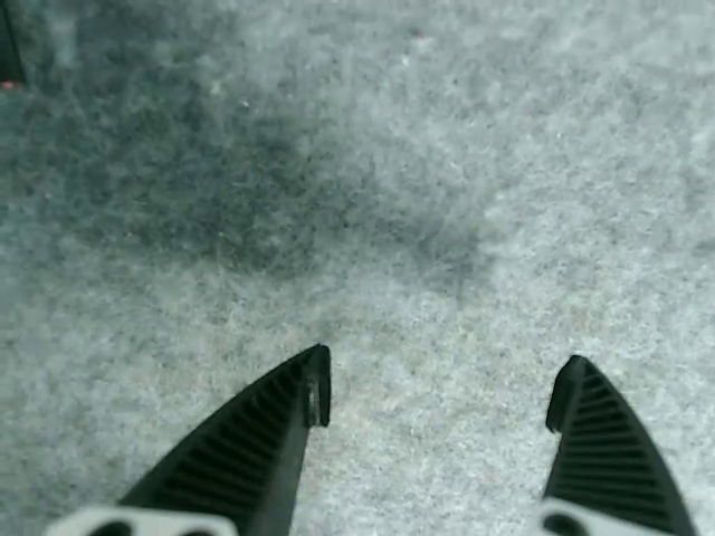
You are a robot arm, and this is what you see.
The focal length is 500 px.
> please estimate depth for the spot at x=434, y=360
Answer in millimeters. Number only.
153
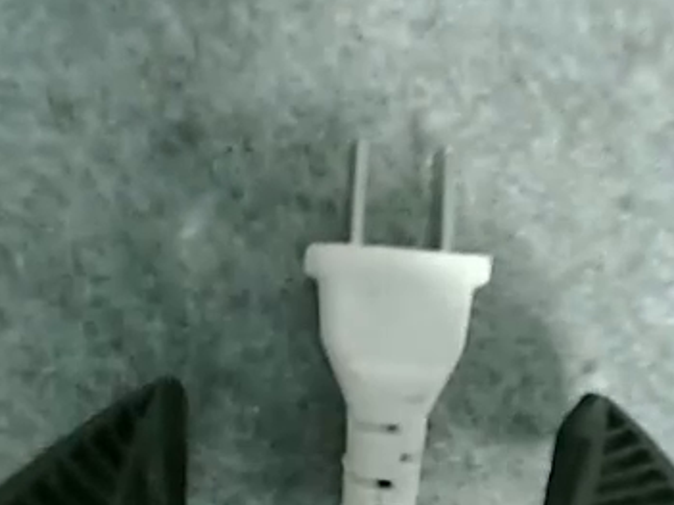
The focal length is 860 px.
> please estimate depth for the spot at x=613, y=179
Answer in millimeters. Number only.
134
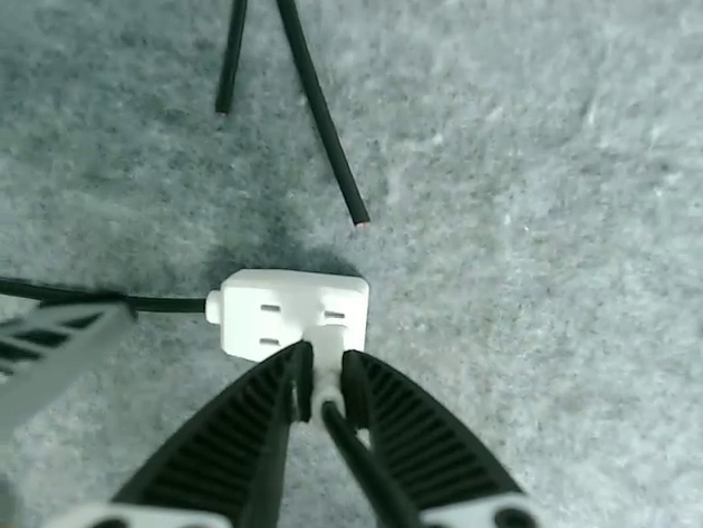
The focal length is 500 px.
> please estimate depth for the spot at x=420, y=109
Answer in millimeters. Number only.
168
